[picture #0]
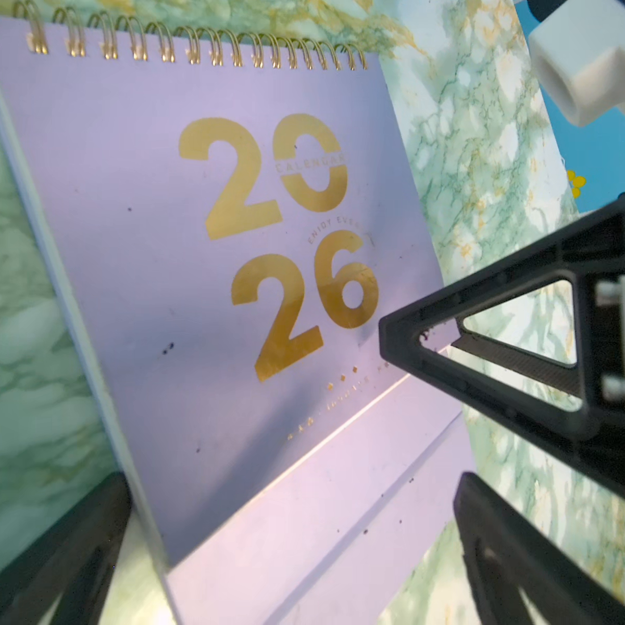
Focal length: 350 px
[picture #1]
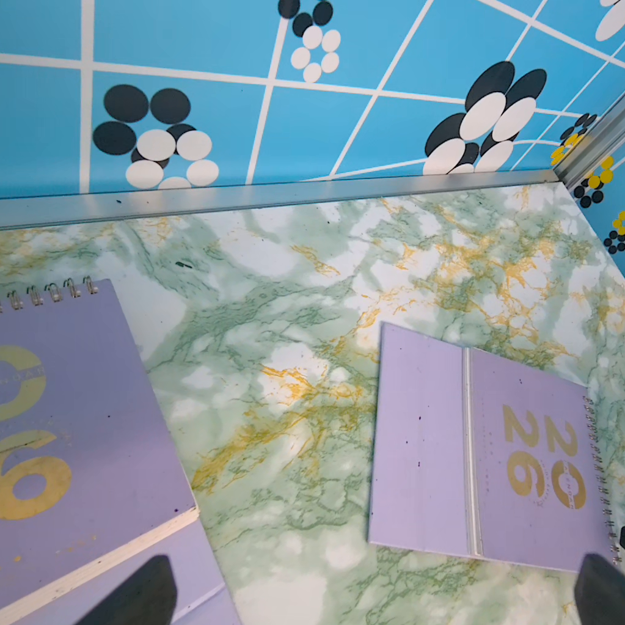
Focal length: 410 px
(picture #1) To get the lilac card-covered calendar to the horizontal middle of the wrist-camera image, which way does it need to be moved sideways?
left
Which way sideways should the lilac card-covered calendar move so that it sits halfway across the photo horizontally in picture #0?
right
